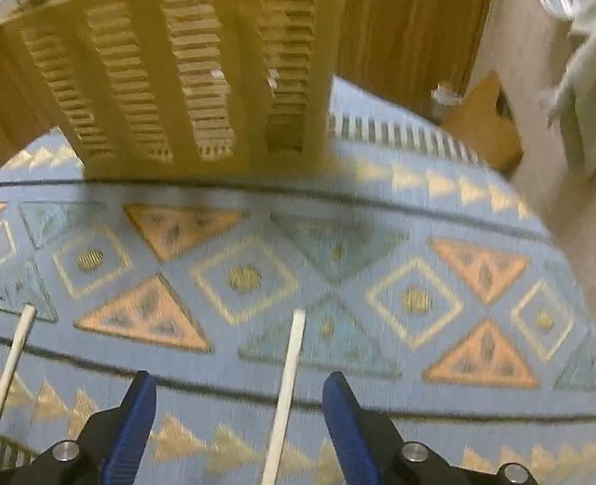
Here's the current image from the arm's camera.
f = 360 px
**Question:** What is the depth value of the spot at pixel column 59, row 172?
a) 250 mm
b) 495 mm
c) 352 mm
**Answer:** a)

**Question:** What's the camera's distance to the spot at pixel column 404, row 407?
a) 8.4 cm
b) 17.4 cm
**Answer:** b)

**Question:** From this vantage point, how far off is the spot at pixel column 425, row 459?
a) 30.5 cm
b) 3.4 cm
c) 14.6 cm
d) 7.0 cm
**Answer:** d)

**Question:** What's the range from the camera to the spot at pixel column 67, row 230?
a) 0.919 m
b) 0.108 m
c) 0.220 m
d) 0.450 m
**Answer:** c)

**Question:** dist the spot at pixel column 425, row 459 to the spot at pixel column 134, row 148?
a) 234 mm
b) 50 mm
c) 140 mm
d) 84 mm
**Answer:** a)

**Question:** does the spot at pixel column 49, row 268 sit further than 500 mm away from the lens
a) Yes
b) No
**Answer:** b)

